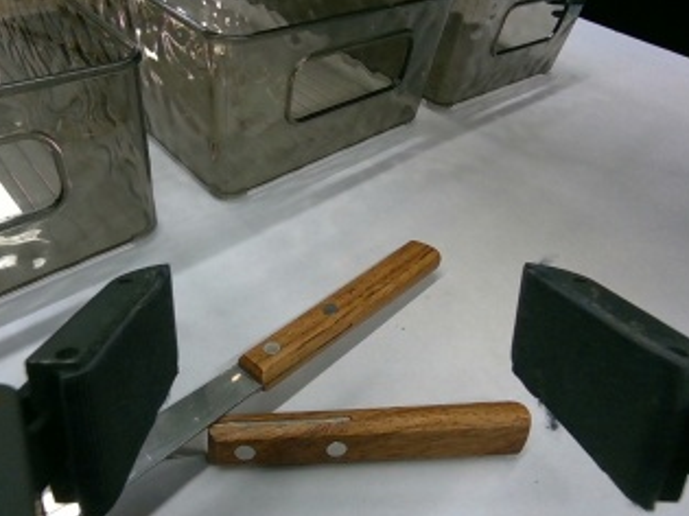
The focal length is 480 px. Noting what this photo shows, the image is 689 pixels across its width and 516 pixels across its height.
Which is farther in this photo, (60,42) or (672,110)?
(672,110)

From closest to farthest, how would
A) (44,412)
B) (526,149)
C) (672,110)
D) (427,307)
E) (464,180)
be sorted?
(44,412) < (427,307) < (464,180) < (526,149) < (672,110)

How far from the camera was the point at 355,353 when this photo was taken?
17.5 centimetres

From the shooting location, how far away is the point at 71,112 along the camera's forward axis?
0.459ft

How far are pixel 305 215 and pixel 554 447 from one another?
0.446 ft

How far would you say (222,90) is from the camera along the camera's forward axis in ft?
0.597

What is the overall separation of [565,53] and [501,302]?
1.087 feet

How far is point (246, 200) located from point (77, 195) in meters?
0.081

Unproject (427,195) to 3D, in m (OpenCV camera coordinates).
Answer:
(0.043, -0.032, 0.251)

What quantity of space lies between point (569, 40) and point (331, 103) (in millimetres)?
299

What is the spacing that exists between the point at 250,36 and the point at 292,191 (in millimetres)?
81

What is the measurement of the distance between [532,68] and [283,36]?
0.257 meters

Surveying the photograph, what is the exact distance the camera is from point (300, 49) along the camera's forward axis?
0.629 ft

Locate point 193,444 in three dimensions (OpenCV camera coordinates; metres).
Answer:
(-0.046, 0.057, 0.140)

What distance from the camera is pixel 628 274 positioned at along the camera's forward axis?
23.3 centimetres

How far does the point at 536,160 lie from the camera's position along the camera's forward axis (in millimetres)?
296

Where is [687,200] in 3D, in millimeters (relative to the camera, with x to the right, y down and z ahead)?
(199, -34, 290)

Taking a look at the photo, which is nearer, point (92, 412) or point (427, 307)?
point (92, 412)

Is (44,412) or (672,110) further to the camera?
(672,110)

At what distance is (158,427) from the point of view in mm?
130

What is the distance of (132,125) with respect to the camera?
159 mm

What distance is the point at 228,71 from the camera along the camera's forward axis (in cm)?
17.6

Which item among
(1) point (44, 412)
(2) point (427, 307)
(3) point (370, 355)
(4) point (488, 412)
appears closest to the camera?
(1) point (44, 412)
